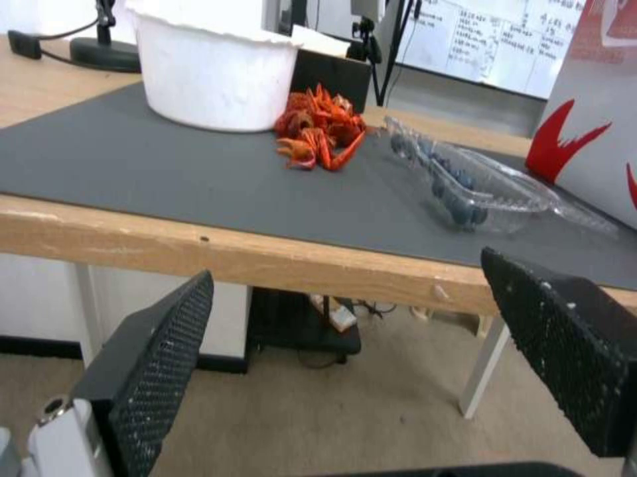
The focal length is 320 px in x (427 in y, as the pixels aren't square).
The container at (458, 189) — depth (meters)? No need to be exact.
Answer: Close to 0.31 m.
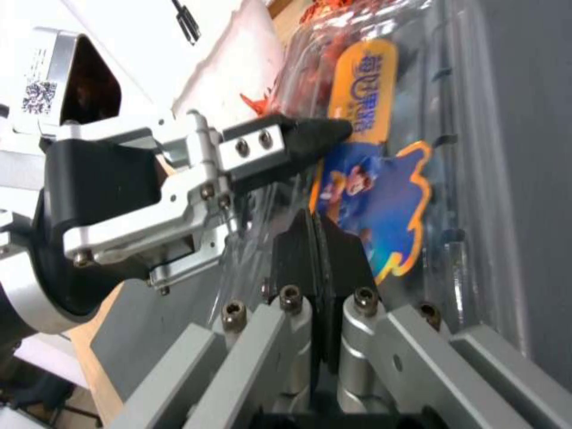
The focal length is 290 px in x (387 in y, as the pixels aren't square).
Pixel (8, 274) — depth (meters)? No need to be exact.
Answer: Close to 0.12 m.
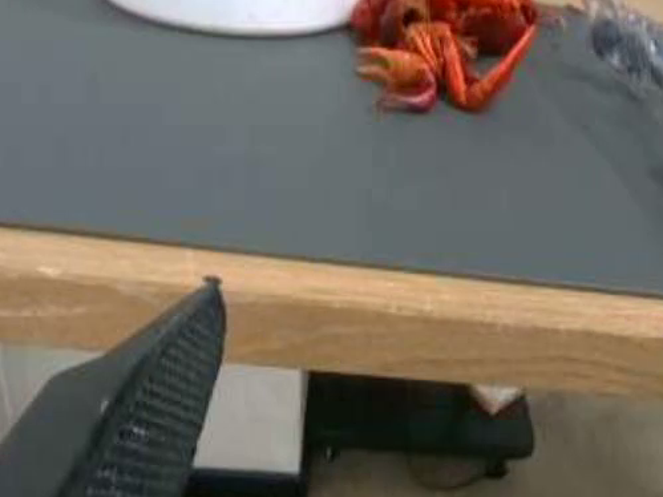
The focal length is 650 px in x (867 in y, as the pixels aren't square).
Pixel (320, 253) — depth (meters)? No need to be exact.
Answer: Close to 0.24 m.
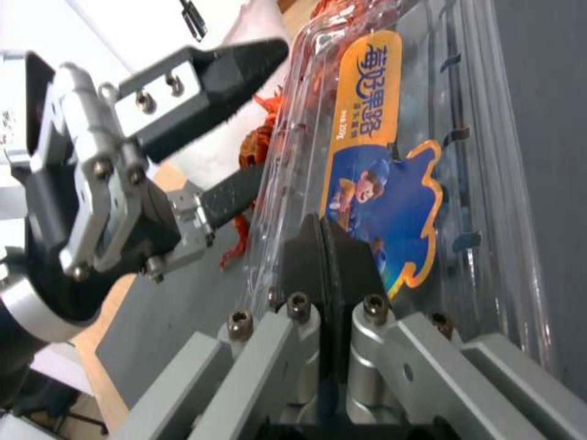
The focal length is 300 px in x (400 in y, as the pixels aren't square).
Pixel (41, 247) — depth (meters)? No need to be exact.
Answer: Close to 0.14 m.
